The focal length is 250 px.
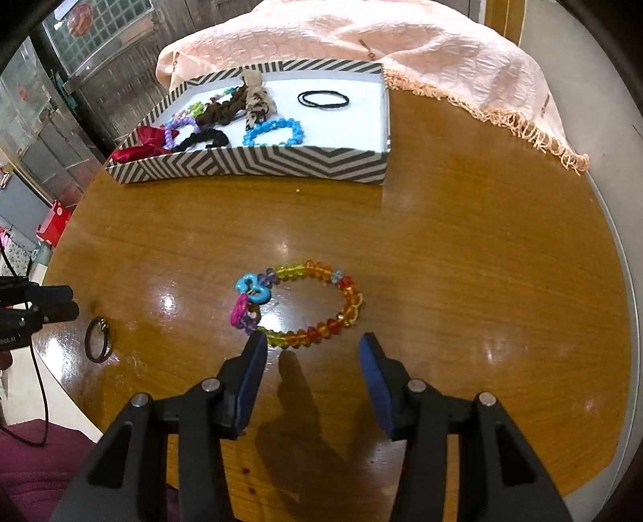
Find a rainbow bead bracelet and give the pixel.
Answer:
[304, 301]

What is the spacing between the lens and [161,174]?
0.713 ft

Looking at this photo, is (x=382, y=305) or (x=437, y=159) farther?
(x=437, y=159)

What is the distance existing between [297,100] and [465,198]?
23.2 centimetres

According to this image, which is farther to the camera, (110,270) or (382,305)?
(110,270)

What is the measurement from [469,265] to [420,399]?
0.420ft

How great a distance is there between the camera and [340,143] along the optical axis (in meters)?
0.213

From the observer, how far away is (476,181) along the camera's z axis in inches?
7.31

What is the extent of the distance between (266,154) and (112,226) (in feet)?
0.677

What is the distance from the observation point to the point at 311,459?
0.382 ft

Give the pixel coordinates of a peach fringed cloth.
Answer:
(402, 52)

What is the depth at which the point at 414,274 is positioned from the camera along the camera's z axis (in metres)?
0.157

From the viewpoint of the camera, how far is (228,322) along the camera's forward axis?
0.157m

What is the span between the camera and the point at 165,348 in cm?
15.3

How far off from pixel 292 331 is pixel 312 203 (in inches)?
3.95

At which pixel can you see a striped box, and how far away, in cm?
[257,164], 19.1 cm

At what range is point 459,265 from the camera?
155 mm

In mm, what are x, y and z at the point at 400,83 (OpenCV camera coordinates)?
(134, -289, 271)

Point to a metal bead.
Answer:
[97, 339]

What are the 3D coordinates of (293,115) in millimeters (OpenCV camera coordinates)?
(-20, -186, 243)

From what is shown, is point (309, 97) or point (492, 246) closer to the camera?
point (492, 246)
